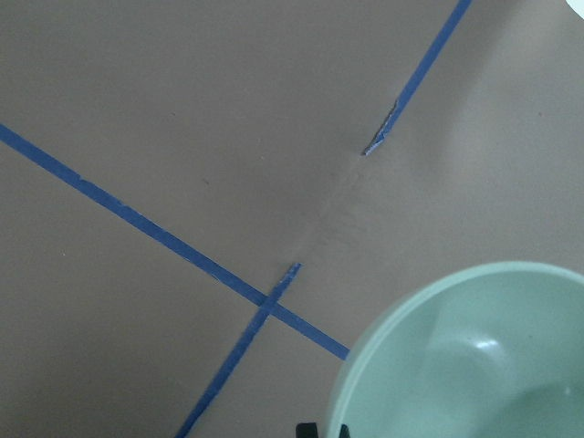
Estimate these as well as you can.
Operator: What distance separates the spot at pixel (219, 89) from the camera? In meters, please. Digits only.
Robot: 0.333
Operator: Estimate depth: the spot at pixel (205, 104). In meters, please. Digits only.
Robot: 0.330
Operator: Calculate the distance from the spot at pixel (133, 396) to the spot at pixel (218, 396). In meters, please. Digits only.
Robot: 0.061
